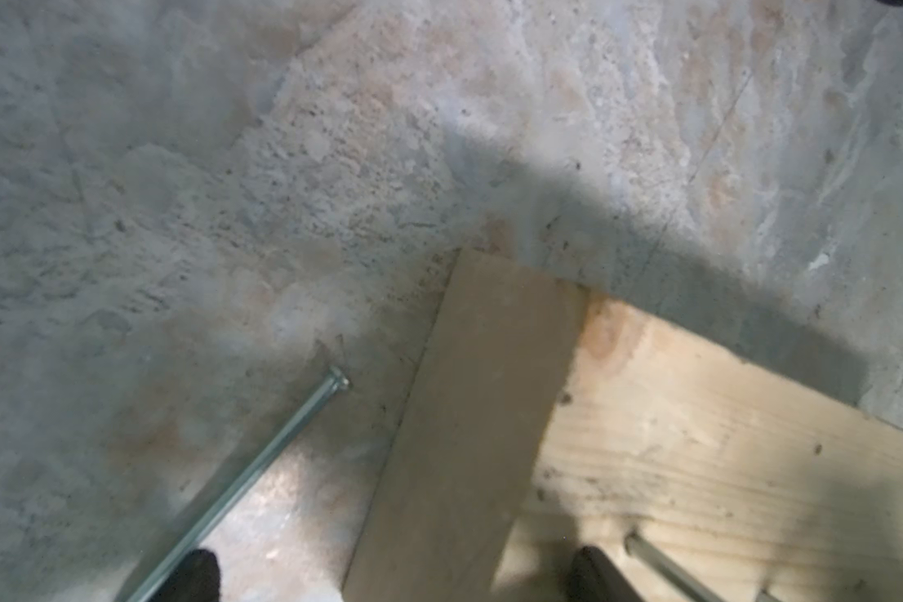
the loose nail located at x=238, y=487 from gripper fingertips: 3.2 centimetres.
